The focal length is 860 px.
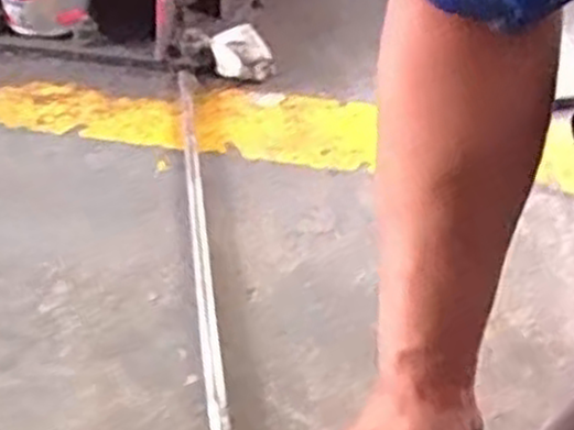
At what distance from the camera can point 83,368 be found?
649mm

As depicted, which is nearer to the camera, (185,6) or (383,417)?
(383,417)

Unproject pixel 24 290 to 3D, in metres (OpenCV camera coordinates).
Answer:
(-0.210, 0.061, 0.711)

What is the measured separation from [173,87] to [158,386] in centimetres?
42.2

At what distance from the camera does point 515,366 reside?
649 mm

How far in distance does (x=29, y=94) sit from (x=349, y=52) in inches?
14.54

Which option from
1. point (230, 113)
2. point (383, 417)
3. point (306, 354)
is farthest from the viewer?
point (230, 113)

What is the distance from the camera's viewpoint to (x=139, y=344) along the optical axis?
0.669 m

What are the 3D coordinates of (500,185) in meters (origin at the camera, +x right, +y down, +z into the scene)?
(0.109, -0.015, 0.431)

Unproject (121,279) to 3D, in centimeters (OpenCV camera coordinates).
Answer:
(-13.5, 5.3, 72.4)

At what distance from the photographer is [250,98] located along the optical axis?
0.947 meters

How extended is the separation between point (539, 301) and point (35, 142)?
51.4 cm

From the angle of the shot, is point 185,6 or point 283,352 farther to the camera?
point 185,6

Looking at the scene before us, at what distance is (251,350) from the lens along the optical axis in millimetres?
660

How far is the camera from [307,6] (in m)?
1.140

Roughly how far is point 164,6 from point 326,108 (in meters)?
0.237

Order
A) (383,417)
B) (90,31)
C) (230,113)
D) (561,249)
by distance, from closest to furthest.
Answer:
(383,417) < (561,249) < (230,113) < (90,31)

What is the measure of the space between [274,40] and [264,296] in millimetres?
460

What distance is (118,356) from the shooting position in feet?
2.160

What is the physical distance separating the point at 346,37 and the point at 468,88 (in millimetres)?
674

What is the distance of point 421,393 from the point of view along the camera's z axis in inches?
15.96

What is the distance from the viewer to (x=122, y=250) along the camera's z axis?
753mm

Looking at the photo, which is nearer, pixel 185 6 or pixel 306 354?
pixel 306 354
